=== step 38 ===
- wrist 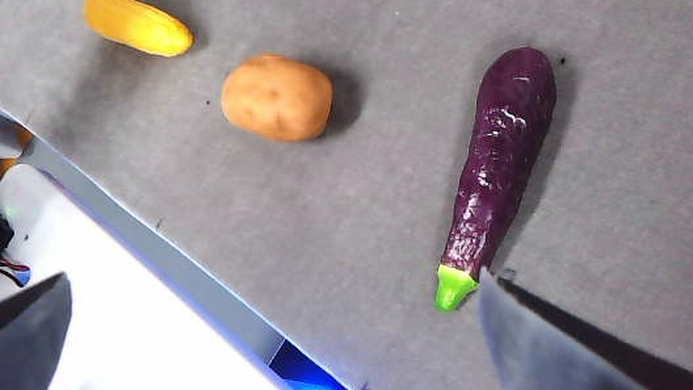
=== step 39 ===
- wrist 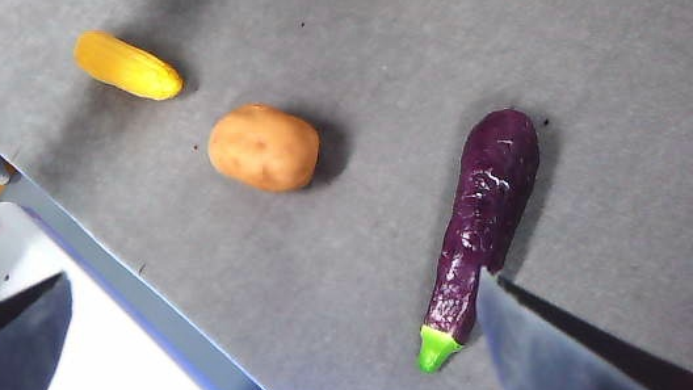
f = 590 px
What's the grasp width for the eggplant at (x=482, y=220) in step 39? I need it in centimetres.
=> 3.7
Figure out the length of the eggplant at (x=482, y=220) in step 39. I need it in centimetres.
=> 15.2
